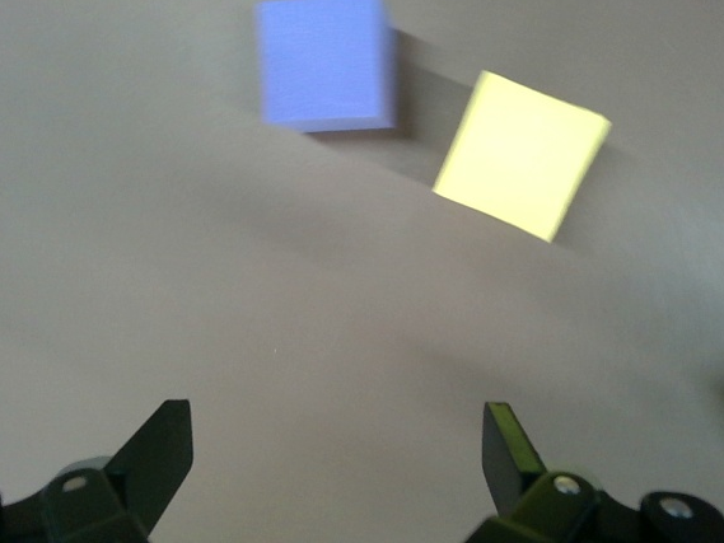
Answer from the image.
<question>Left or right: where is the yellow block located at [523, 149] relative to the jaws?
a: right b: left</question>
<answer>a</answer>
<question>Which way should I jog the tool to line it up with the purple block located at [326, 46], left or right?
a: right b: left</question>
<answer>b</answer>
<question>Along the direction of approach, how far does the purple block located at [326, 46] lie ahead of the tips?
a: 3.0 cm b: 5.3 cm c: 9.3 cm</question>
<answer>c</answer>
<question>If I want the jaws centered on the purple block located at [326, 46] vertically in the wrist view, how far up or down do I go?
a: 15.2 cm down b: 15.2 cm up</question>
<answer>b</answer>
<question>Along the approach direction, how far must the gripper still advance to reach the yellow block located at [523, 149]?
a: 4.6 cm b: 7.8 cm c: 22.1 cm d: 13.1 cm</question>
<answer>b</answer>
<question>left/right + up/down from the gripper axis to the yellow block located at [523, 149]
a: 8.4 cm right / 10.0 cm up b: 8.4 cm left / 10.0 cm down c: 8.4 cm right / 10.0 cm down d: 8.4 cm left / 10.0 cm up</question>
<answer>a</answer>
